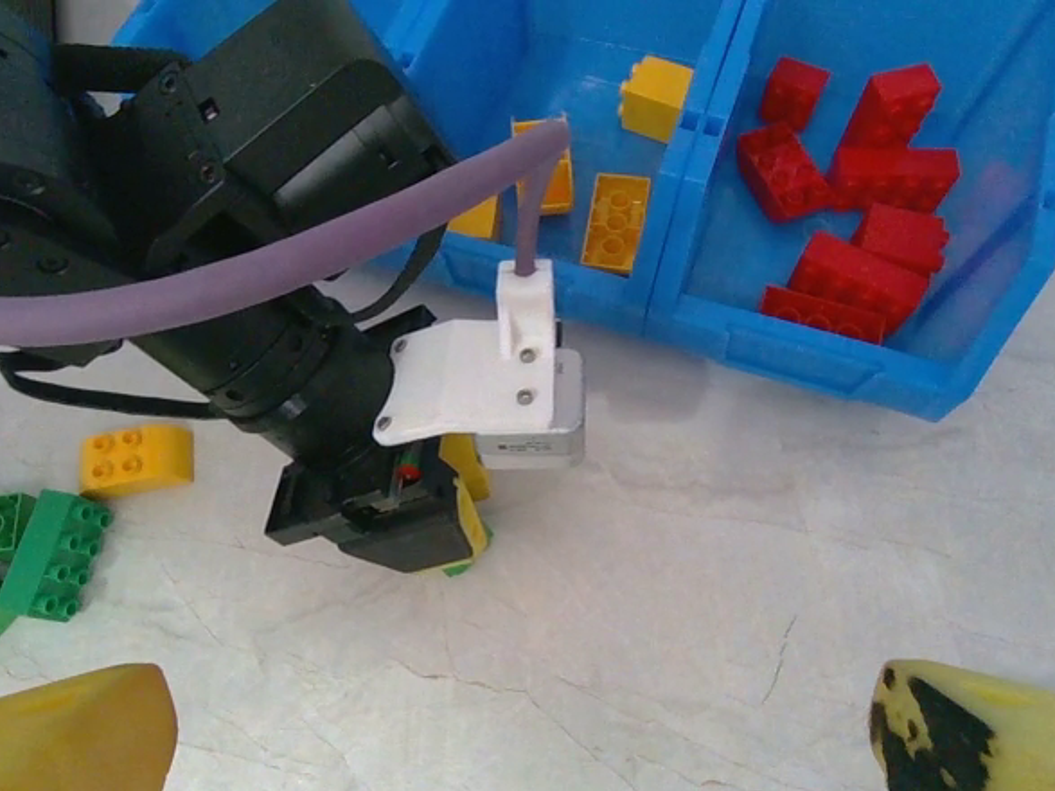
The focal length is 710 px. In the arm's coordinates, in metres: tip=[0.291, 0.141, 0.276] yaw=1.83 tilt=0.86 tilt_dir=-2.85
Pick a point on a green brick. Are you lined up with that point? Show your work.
Green brick: pixel (53, 567)
Going straight down, the gripper lands at: (543, 722)
Offset right in the image ≈ -0.246 m
Offset up in the image ≈ 0.074 m
Image right, in the arm's axes = (cos(yaw), sin(yaw)) = (cos(1.83), sin(1.83)) = (-0.256, 0.967)
Image up, in the arm's axes = (-sin(yaw), cos(yaw)) = (-0.967, -0.256)
Move = offset right × image right + offset up × image up = -0.246 × (-0.256, 0.967) + 0.074 × (-0.967, -0.256) = (-0.009, -0.257) m
Target = tip + move = (0.291, 0.141) + (-0.009, -0.257) = (0.282, -0.116) m
Distance to move = √((-0.009)² + (-0.257)²) = 0.257 m
Lined up (within 0.02 m)? 0.257 ≥ 0.02, so no
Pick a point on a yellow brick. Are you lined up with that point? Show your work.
Yellow brick: pixel (141, 459)
Going straight down, the gripper lands at: (543, 722)
Offset right in the image ≈ -0.214 m
Offset up in the image ≈ 0.133 m
Image right, in the arm's axes = (cos(yaw), sin(yaw)) = (cos(1.83), sin(1.83)) = (-0.256, 0.967)
Image up, in the arm's axes = (-sin(yaw), cos(yaw)) = (-0.967, -0.256)
Move = offset right × image right + offset up × image up = -0.214 × (-0.256, 0.967) + 0.133 × (-0.967, -0.256) = (-0.074, -0.241) m
Target = tip + move = (0.291, 0.141) + (-0.074, -0.241) = (0.217, -0.100) m
Distance to move = √((-0.074)² + (-0.241)²) = 0.252 m
Lined up (within 0.02 m)? 0.252 ≥ 0.02, so no
